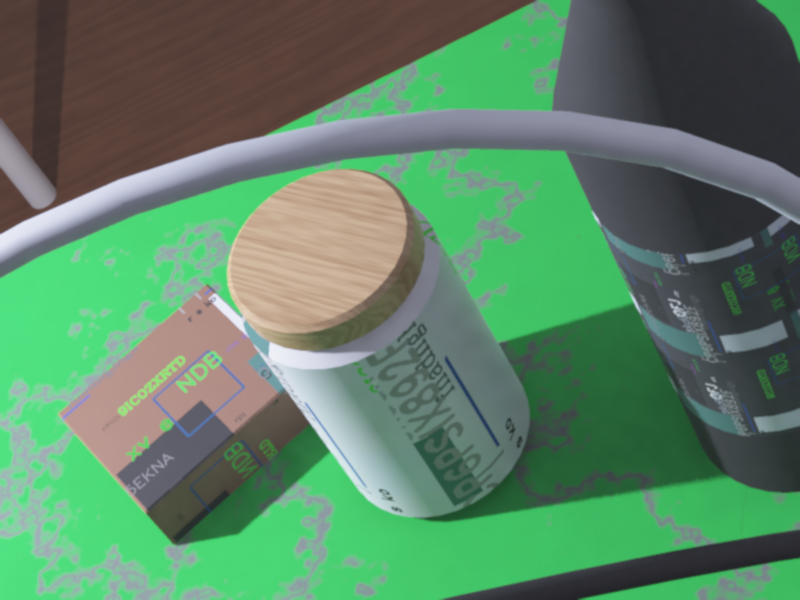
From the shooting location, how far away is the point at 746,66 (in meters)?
0.619

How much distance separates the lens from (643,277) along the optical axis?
0.681 metres

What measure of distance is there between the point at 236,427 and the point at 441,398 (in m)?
0.113

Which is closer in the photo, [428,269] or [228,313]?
[428,269]

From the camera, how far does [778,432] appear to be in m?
0.737

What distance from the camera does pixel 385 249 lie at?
28.54 inches

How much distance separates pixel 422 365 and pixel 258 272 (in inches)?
2.57

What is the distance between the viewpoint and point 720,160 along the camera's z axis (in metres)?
0.483

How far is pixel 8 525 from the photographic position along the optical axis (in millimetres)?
888

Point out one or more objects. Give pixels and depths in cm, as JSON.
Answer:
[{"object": "jar", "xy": [379, 342], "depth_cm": 72.7}]

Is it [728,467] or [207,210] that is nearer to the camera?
[728,467]

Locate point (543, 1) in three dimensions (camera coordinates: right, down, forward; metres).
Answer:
(0.064, -0.133, 0.953)

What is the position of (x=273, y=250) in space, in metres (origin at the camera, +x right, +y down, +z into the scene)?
(-0.044, -0.017, 0.742)

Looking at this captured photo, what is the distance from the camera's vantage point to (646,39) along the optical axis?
60.5 centimetres

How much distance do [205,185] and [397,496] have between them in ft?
1.089

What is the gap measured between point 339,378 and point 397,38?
1308mm

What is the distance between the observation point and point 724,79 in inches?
24.23
